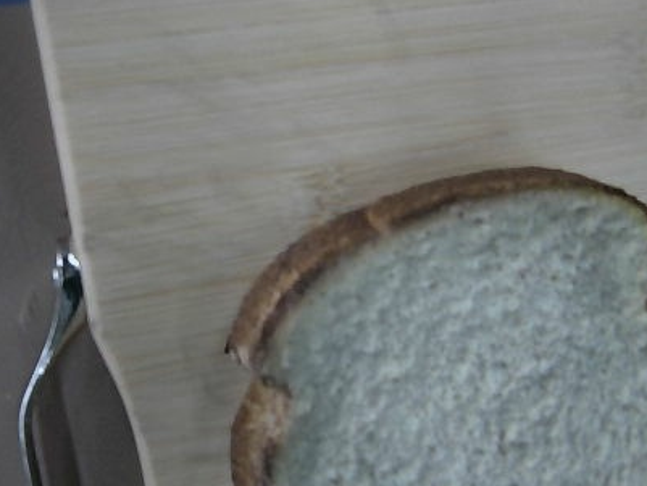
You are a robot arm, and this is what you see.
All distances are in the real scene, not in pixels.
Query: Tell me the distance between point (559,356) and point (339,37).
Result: 0.079 meters
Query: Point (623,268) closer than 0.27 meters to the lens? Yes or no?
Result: yes
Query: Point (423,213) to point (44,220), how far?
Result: 0.073 meters
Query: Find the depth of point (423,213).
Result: 0.145 meters
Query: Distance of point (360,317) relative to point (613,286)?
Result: 0.054 meters
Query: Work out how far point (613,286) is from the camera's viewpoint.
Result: 0.159 meters
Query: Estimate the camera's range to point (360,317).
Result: 0.147 meters
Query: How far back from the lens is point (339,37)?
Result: 0.143 meters
